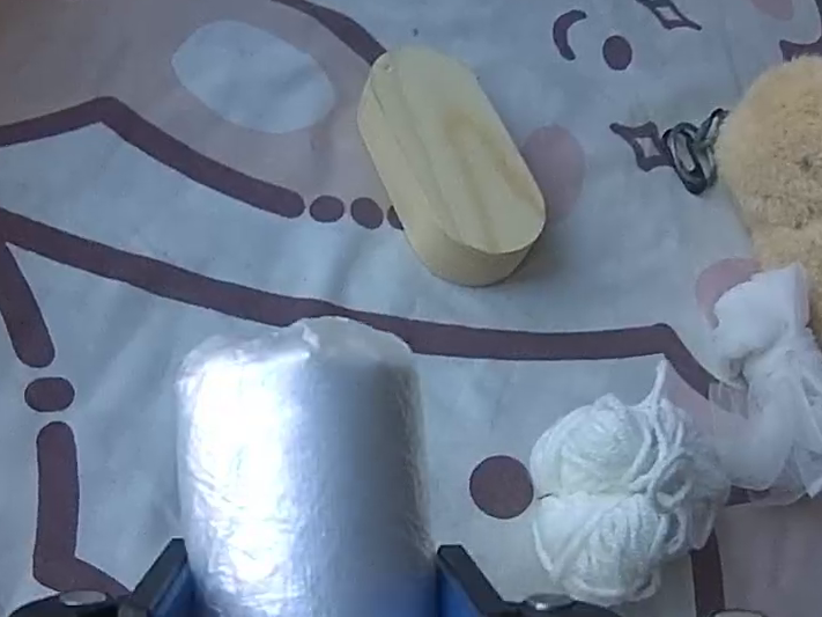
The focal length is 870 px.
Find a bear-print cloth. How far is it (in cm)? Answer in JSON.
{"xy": [104, 162], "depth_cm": 29.6}
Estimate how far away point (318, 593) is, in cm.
12.4
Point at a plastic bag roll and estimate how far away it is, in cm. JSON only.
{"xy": [297, 424], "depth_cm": 12.7}
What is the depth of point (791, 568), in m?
0.275
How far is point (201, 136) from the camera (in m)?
0.306
